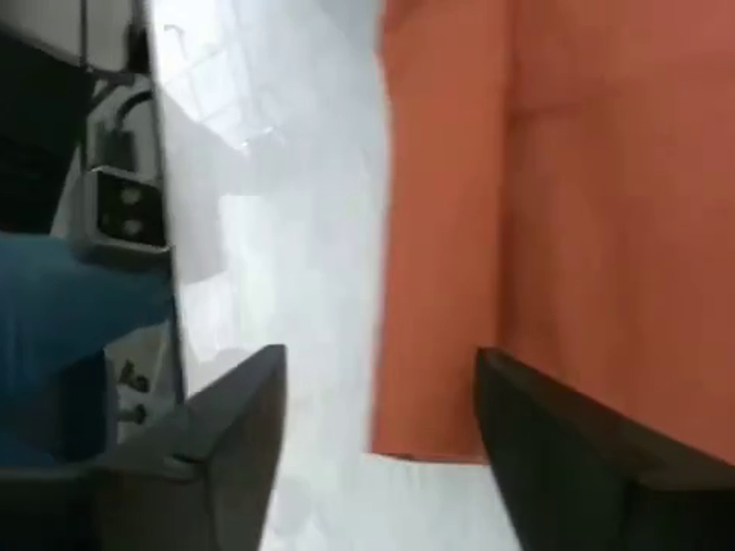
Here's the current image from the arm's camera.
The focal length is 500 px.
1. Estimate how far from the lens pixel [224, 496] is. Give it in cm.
6.2 cm.
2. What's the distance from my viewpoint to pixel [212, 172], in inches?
10.2 in.
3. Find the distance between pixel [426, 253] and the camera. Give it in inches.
5.7 in.
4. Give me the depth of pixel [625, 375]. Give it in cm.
13.8 cm.
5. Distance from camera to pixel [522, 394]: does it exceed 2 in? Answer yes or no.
Yes.
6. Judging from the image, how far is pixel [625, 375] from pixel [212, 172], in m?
0.211 m.
